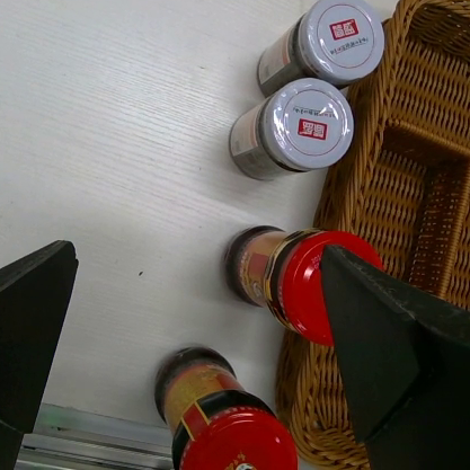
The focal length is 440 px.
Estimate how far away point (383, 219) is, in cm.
40.5
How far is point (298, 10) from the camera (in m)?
0.396
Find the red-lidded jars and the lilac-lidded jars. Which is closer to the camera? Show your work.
Red-lidded jars: at (230, 436), depth: about 23.3 cm
Lilac-lidded jars: at (307, 124), depth: about 29.1 cm
Compare the depths: 23.3 < 29.1
Answer: red-lidded jars
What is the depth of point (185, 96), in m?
0.369
